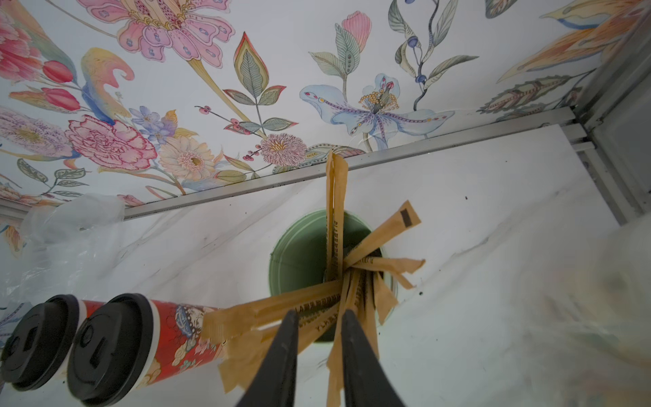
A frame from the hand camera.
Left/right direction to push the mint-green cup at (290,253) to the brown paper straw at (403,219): right.
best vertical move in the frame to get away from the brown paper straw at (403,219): down
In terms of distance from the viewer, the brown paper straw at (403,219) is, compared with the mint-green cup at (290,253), closer.
